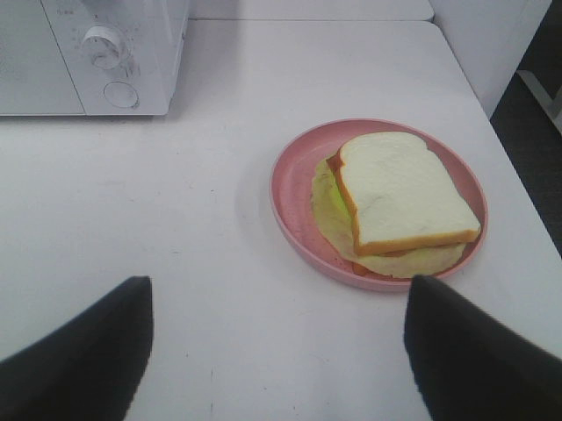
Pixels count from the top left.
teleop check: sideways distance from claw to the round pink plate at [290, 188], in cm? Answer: right: 1.6
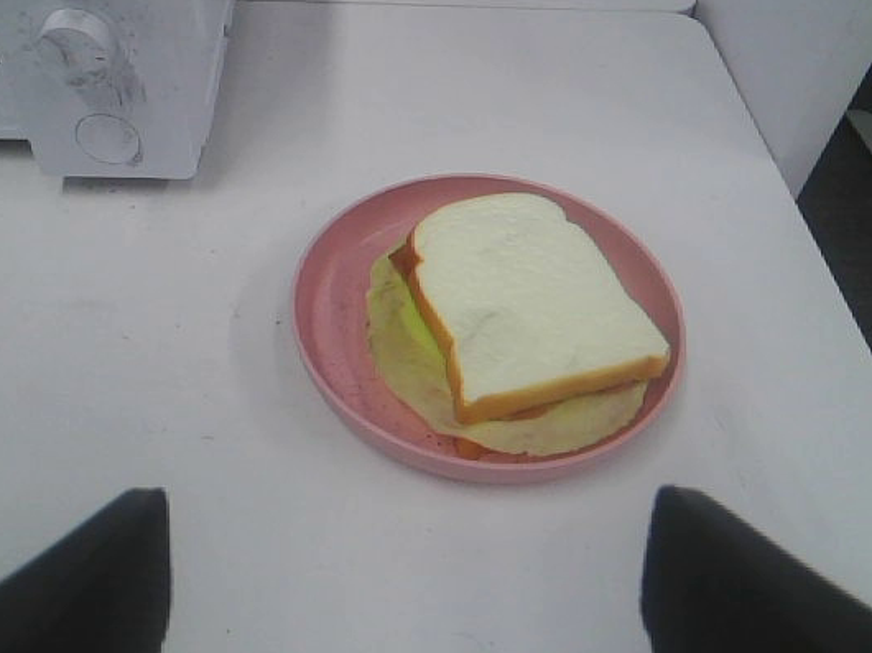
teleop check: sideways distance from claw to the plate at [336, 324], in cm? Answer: left: 3.5
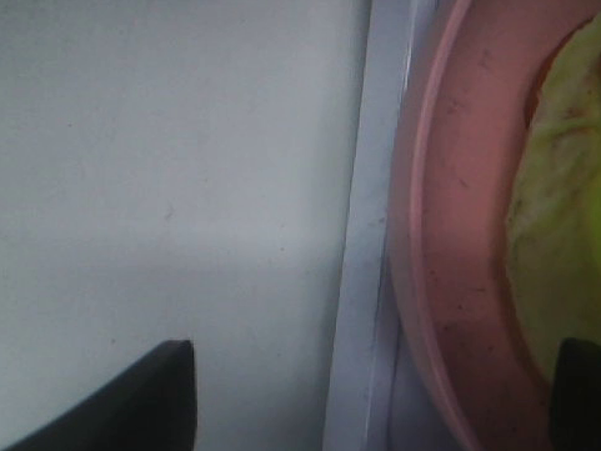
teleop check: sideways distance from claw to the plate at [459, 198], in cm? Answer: right: 2.3
